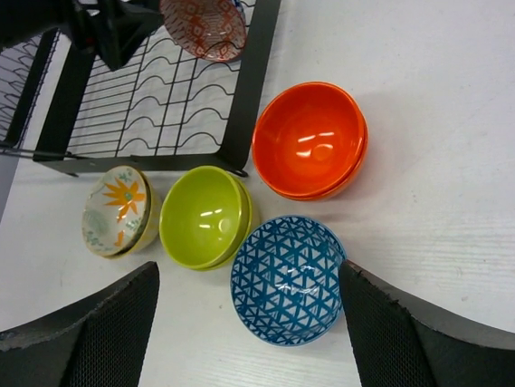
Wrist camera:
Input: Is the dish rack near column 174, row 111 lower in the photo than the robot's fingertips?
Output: no
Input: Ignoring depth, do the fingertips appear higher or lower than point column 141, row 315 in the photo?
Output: higher
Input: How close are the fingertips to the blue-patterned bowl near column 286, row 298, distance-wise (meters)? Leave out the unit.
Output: 0.220
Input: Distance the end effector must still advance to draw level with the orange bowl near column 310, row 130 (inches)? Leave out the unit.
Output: 8.7
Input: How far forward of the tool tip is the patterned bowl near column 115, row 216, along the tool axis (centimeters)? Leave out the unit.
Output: 24.4
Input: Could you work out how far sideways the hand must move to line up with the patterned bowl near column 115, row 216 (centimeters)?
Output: 19.5 to the left
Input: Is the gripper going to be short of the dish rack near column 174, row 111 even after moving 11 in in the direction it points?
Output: yes
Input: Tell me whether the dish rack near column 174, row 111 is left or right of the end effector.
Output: left
